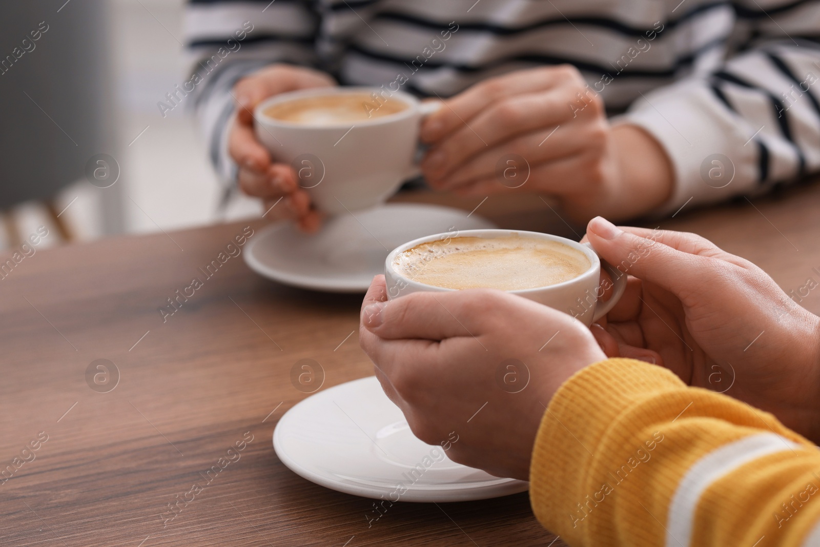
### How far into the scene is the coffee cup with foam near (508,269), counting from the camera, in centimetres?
It's roughly 52.3 centimetres from the lens.

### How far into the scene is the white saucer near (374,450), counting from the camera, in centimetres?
It's roughly 52.7 centimetres from the lens.

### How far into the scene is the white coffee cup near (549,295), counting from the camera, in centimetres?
It's roughly 47.9 centimetres from the lens.

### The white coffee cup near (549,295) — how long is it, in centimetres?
Approximately 10.7 centimetres.

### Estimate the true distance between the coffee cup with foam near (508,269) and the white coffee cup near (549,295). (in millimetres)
48 millimetres or so.

